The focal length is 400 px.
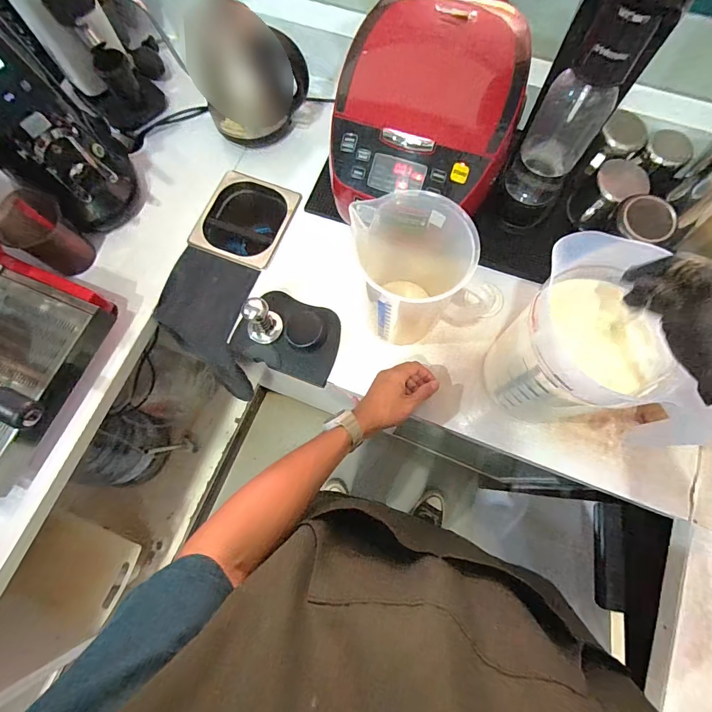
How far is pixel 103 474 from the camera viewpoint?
3.732 feet

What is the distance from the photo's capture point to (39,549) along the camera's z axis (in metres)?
1.060

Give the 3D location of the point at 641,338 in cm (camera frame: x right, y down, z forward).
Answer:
(33.2, -2.1, 46.2)

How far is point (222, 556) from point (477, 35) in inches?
26.76

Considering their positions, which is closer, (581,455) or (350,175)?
(350,175)

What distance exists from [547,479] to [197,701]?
123.3cm

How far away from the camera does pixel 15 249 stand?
0.643 meters

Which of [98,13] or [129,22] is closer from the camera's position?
[98,13]

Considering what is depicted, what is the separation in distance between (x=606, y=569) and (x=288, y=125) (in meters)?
0.957

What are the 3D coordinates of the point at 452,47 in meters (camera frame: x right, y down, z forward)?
(0.125, -0.401, 0.516)

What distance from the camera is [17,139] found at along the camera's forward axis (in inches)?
21.81

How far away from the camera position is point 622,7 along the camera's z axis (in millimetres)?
399

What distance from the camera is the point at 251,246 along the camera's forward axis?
35.08 inches

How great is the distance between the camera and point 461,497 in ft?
4.661

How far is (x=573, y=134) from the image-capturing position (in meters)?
0.535

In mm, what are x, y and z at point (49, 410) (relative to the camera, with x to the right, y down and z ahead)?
(-462, 83, 597)

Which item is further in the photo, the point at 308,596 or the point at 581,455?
the point at 581,455

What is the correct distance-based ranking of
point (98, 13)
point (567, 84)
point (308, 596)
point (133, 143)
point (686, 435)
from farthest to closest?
point (133, 143)
point (98, 13)
point (686, 435)
point (567, 84)
point (308, 596)

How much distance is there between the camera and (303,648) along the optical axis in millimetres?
257

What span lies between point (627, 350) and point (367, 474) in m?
1.137

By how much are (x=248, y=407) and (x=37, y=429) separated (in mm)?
888

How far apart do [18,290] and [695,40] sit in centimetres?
111.8

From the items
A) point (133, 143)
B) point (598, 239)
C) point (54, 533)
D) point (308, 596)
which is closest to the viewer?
point (308, 596)
